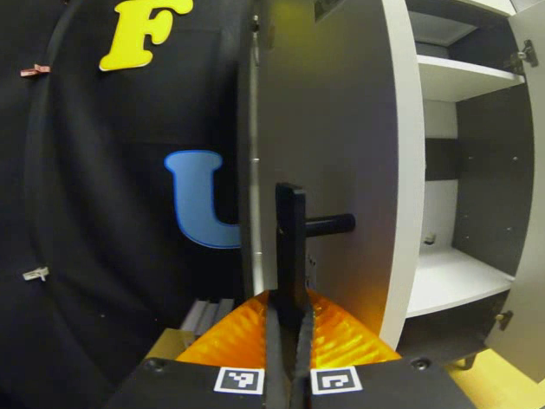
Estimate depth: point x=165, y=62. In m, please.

about 0.274m

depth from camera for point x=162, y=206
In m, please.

about 0.311m

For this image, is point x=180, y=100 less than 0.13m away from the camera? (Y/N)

N

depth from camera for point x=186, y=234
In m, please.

about 0.320m

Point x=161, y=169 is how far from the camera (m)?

about 0.302m

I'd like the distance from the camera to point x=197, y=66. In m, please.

about 0.280m

